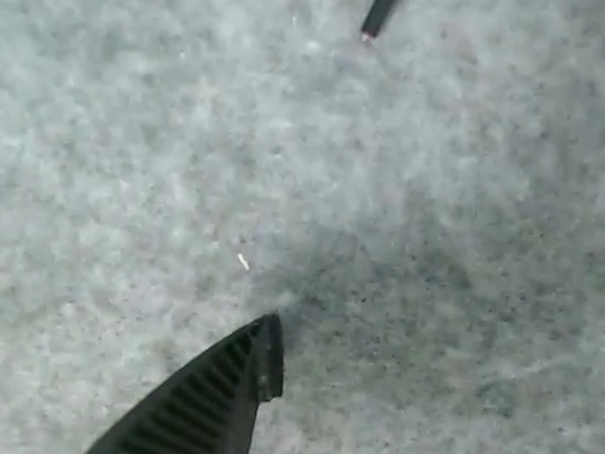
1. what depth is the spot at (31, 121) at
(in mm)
Estimated at 112 mm.
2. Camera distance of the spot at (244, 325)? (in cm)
Approximately 12.0 cm.
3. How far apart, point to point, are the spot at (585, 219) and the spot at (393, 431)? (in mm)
About 66 mm apart.
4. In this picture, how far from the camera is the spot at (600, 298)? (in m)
Somewhere near 0.120 m.
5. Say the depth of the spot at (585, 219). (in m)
I'd estimate 0.116 m.
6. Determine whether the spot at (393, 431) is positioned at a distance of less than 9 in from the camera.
Yes
